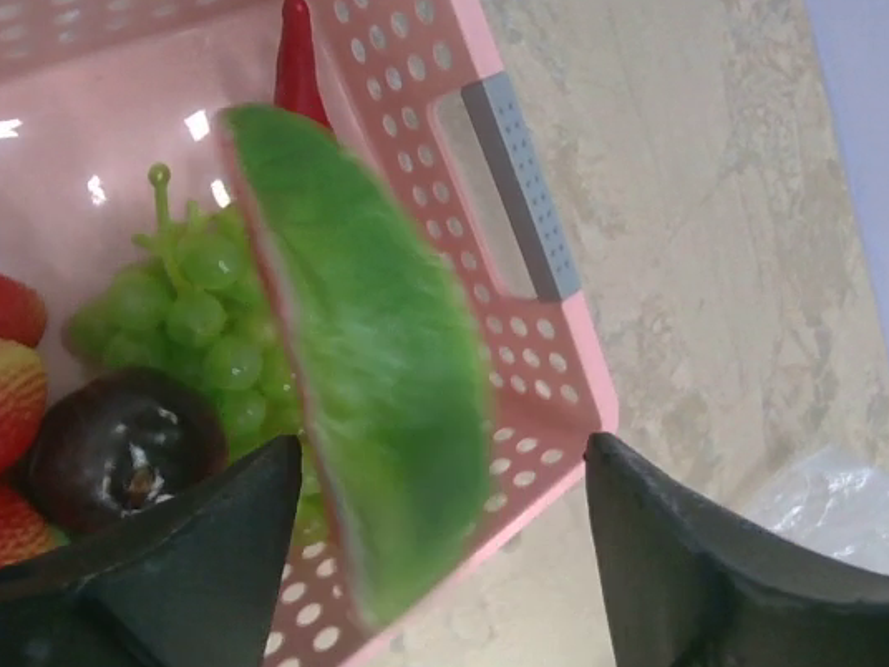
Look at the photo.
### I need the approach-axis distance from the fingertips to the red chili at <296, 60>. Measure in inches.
Approx. 5.8 in

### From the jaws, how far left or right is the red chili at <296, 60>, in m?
Left by 0.056 m

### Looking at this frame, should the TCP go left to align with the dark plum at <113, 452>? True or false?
True

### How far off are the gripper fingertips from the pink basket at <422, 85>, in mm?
Approx. 133 mm

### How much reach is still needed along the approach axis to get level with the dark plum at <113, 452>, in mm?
Approx. 12 mm

